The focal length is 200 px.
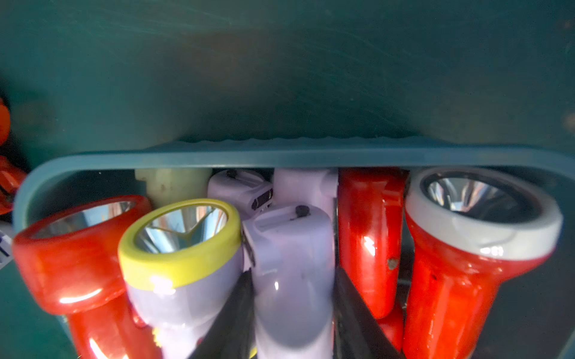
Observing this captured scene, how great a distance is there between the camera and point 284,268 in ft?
0.249

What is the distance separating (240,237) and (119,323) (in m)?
0.064

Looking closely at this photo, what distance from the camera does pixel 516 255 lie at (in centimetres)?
6.0

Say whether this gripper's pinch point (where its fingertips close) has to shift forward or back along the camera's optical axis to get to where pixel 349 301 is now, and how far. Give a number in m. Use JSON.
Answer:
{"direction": "back", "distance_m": 0.022}

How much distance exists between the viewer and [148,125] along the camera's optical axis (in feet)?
0.447

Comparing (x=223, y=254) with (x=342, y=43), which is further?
(x=342, y=43)

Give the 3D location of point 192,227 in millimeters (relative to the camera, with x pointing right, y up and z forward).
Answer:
(-42, -24, 90)

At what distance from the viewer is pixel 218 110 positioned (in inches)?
5.09

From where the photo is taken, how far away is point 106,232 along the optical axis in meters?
0.082

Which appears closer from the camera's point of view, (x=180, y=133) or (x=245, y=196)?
(x=245, y=196)

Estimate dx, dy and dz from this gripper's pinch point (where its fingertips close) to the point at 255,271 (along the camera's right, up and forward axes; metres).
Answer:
(-0.013, 0.014, -0.017)

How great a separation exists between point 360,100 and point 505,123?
8.6 centimetres

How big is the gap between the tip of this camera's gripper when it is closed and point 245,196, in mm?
45

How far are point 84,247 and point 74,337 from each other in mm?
39

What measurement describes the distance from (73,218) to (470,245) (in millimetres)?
155

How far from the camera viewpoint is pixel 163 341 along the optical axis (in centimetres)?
8.8

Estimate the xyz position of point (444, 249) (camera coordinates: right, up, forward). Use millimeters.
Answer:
(56, -26, 71)

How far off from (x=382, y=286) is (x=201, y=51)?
0.523ft

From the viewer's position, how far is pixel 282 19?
0.362 ft

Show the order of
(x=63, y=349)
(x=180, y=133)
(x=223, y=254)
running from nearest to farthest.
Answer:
(x=223, y=254) → (x=180, y=133) → (x=63, y=349)

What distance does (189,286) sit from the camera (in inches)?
2.76

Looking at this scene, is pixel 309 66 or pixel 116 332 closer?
pixel 116 332

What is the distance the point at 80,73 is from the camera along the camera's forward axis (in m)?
0.128

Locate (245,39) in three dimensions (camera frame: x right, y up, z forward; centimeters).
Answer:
(-2.4, 7.0, 11.5)

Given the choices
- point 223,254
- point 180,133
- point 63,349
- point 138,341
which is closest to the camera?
point 223,254

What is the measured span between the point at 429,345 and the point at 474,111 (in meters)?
0.121

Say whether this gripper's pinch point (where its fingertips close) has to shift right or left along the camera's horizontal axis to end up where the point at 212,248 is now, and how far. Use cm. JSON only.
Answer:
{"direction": "left", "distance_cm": 2.7}
